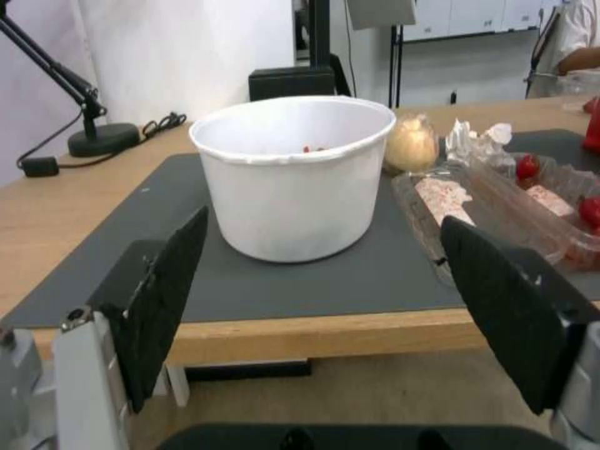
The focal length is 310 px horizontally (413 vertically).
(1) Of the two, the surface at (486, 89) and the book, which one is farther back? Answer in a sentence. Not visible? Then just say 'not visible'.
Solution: not visible
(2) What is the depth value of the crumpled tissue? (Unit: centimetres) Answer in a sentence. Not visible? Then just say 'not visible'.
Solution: The crumpled tissue is at a depth of 45.4 cm.
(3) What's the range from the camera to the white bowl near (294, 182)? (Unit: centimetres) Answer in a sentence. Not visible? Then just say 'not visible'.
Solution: The distance between the lens and the white bowl near (294, 182) is 25.4 cm.
